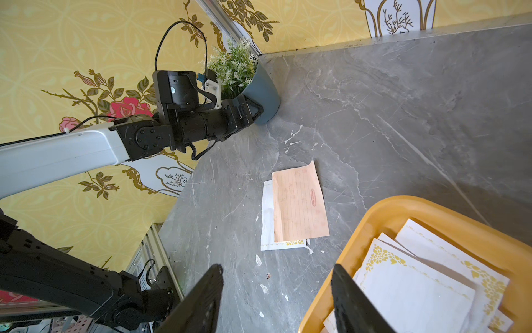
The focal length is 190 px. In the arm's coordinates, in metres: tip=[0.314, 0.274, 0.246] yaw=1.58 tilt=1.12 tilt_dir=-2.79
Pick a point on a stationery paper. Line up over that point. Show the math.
Stationery paper: at (431, 249)
Spot straight below the gripper: (366, 286)
Error right in the image ≈ 0.081 m
Error up in the image ≈ 0.035 m
Image right, in the arm's axes = (cos(yaw), sin(yaw)) = (cos(1.58), sin(1.58)) = (-0.009, 1.000)
Image up, in the arm's axes = (-sin(yaw), cos(yaw)) = (-1.000, -0.009)
Move = error right × image right + error up × image up = 0.081 × (-0.009, 1.000) + 0.035 × (-1.000, -0.009) = (-0.036, 0.081) m
Target = tip + move = (0.314, 0.274) + (-0.036, 0.081) = (0.278, 0.355) m
Length of the move = √((-0.036)² + 0.081²) = 0.089 m
Lined up already (within 0.02 m)? 0.089 ≥ 0.02, so no
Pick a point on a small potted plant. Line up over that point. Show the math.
Small potted plant: at (242, 77)
Spot straight below the gripper: (366, 286)
Error right in the image ≈ -0.154 m
Error up in the image ≈ 0.391 m
Image right, in the arm's axes = (cos(yaw), sin(yaw)) = (cos(1.58), sin(1.58)) = (-0.009, 1.000)
Image up, in the arm's axes = (-sin(yaw), cos(yaw)) = (-1.000, -0.009)
Move = error right × image right + error up × image up = -0.154 × (-0.009, 1.000) + 0.391 × (-1.000, -0.009) = (-0.390, -0.158) m
Target = tip + move = (0.314, 0.274) + (-0.390, -0.158) = (-0.076, 0.116) m
Length of the move = √((-0.390)² + (-0.158)²) = 0.421 m
Lined up already (within 0.02 m)? 0.421 ≥ 0.02, so no
